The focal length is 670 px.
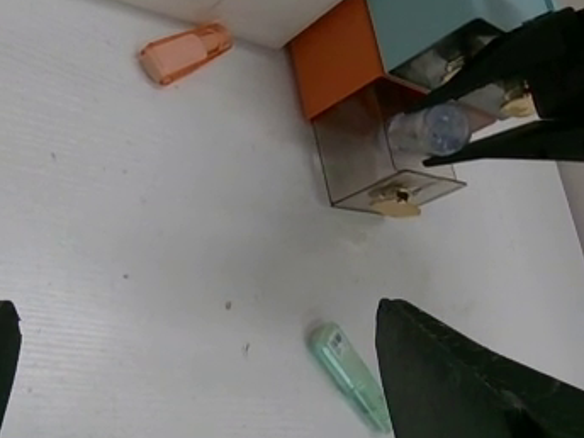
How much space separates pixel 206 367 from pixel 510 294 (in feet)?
1.268

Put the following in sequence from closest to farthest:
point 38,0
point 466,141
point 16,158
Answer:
point 16,158 → point 38,0 → point 466,141

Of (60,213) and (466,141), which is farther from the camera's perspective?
(466,141)

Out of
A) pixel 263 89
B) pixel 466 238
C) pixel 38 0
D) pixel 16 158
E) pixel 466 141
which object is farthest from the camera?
pixel 466 238

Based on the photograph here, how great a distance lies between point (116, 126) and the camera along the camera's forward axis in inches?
14.81

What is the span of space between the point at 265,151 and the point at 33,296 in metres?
0.210

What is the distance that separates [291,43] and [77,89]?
0.679 feet

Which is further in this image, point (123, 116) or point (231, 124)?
point (231, 124)

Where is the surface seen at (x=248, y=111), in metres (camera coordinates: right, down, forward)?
(-0.031, -0.075, 0.468)

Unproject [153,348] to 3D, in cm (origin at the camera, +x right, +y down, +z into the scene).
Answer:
(-7.3, 6.8, 34.1)

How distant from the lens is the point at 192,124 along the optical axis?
422 mm

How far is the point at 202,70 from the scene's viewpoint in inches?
17.65

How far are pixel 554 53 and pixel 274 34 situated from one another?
20.7 centimetres

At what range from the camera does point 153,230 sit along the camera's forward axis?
1.211 feet

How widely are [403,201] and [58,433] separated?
0.296 meters

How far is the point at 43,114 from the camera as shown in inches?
13.48

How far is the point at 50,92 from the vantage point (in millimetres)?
350

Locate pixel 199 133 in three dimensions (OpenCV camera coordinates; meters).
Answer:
(-0.060, -0.055, 0.424)

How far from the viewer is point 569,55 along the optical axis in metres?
0.369

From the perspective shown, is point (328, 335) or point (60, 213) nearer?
point (60, 213)

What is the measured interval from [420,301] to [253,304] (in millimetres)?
183

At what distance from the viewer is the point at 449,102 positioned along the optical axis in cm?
42.3

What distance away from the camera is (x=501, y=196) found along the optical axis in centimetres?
71.8
